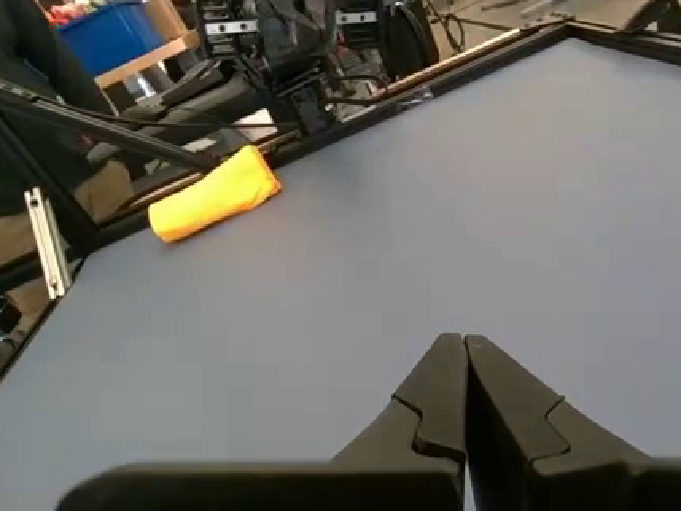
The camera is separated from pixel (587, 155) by forty centimetres.
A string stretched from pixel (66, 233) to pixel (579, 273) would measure seventy centimetres.
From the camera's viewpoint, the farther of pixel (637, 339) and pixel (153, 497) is pixel (637, 339).
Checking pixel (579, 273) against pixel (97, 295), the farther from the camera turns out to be pixel (97, 295).
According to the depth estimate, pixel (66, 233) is seventy-five centimetres from the camera.
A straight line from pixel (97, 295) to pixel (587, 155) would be fifty-five centimetres long.
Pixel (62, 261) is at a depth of sixty-nine centimetres.
